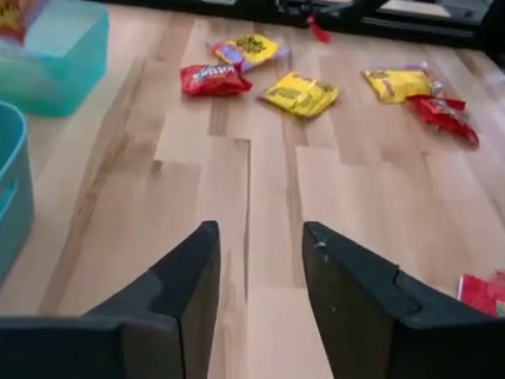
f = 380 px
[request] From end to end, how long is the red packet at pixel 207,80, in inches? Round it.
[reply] Around 3 in.
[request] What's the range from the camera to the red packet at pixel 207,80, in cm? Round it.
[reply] Around 42 cm.
